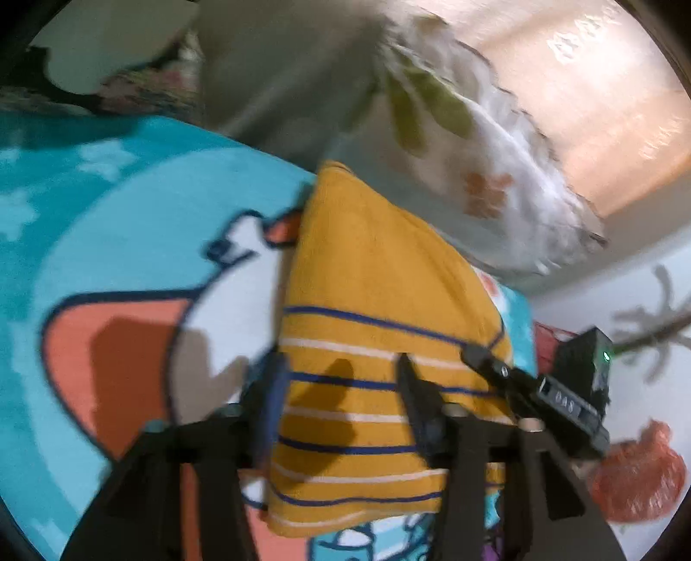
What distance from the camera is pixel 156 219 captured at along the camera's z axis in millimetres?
162

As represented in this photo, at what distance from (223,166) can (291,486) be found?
0.838 ft

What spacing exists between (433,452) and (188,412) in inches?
5.97

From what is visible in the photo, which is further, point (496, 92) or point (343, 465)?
point (496, 92)

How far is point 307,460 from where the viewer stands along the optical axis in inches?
5.03

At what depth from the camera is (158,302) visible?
15.0 cm

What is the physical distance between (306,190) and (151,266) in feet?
0.541

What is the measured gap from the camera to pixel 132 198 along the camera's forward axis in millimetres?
152

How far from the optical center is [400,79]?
6.50 inches

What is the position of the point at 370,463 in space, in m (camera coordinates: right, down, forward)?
(0.018, 0.107, 0.137)

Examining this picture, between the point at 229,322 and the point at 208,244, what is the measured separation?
2.45 inches

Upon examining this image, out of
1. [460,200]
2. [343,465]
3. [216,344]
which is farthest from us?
[460,200]

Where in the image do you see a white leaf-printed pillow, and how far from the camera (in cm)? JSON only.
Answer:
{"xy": [475, 143], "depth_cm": 20.4}

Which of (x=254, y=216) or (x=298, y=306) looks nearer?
(x=298, y=306)

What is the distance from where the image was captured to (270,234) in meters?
0.216

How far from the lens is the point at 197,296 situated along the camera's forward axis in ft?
0.550

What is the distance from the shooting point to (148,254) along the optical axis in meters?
0.153

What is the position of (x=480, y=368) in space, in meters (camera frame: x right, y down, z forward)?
(0.109, 0.063, 0.182)
